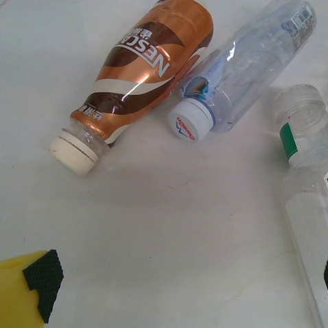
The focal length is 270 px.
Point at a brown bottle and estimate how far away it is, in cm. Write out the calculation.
Position in the image: (149, 68)
Endpoints: (104, 62), (157, 104)
Size in the image = sqrt((157 - 104)**2 + (104 - 62)**2) = 68 px
True size ~ 4.9 cm
Distance = focal length * true size / size in the image = 270 * 4.9 / 68 = 19.5 cm
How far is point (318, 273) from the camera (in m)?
0.20
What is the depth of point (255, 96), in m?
0.22
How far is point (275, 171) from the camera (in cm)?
23.2
